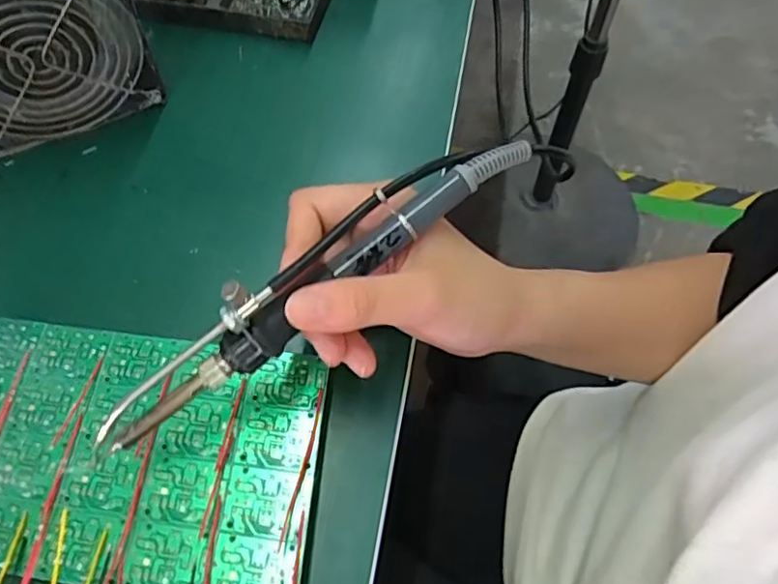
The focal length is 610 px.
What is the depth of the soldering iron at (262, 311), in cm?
23.7
